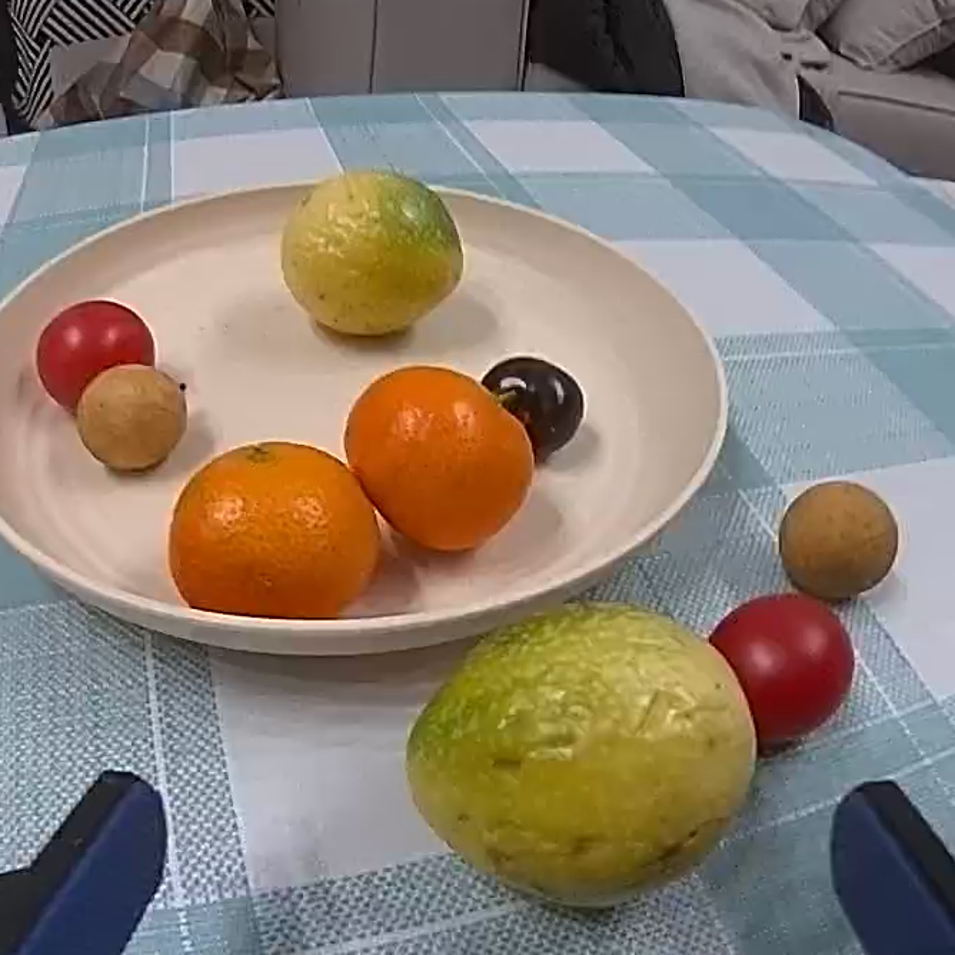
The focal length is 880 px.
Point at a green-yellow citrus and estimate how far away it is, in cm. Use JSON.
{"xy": [582, 752], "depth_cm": 11.4}
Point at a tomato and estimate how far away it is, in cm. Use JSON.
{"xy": [782, 666], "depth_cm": 15.4}
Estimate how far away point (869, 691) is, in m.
0.181
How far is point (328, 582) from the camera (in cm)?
15.7
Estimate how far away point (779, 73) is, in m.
0.991
